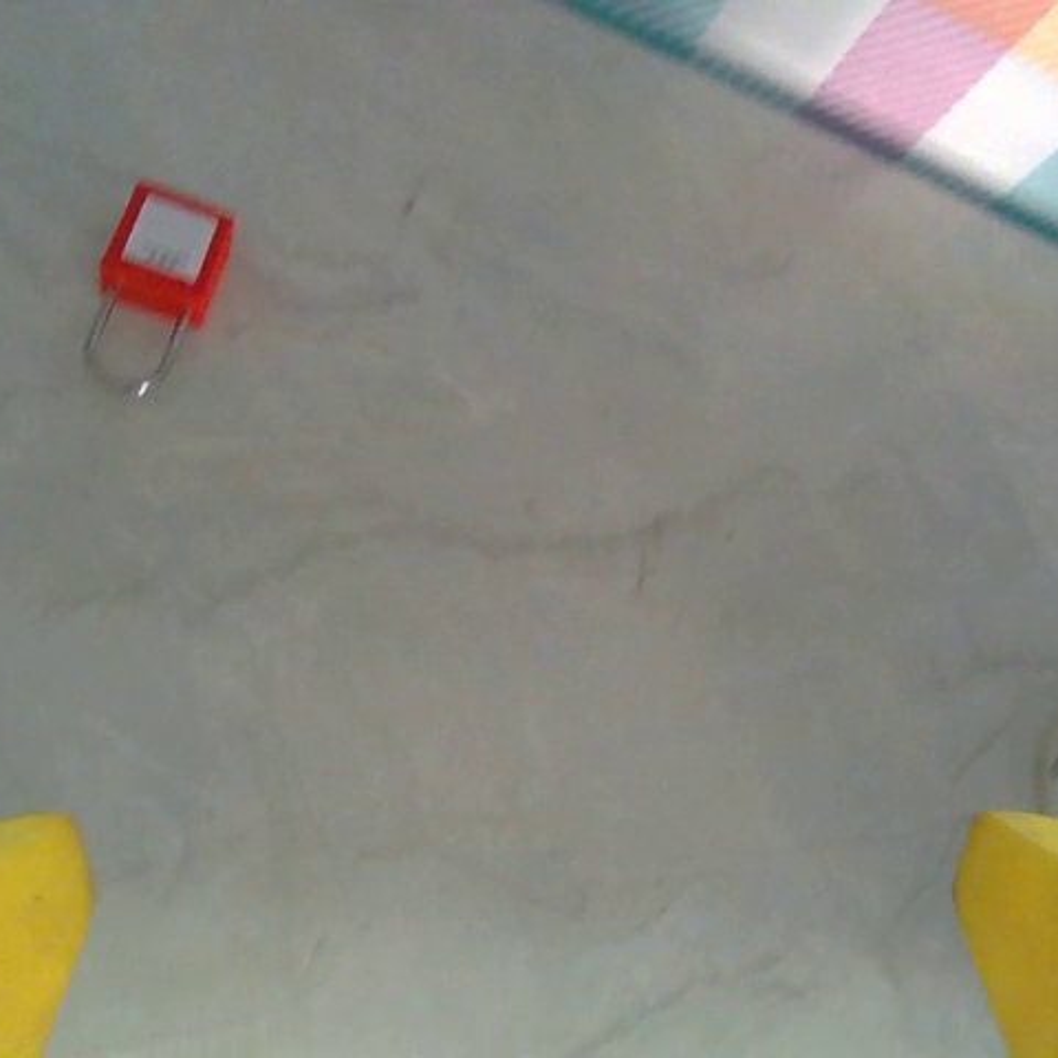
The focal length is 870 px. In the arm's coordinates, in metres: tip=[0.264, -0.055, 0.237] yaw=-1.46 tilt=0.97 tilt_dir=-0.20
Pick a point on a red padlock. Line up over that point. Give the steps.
Red padlock: at (168, 247)
Where the gripper would land: (242, 919)
Error right in the picture ≈ -0.061 m
Error up in the picture ≈ 0.232 m
Picture right, in the arm's axes = (cos(yaw), sin(yaw)) = (cos(-1.46), sin(-1.46)) = (0.111, -0.994)
Picture up, in the arm's axes = (-sin(yaw), cos(yaw)) = (0.994, 0.111)
Move = error right × picture right + error up × picture up = -0.061 × (0.111, -0.994) + 0.232 × (0.994, 0.111) = (0.224, 0.086) m
Target = tip + move = (0.264, -0.055) + (0.224, 0.086) = (0.488, 0.031) m
Length of the move = √(0.224² + 0.086²) = 0.240 m
Lined up before moving (within 0.02 m)? 0.240 ≥ 0.02, so no
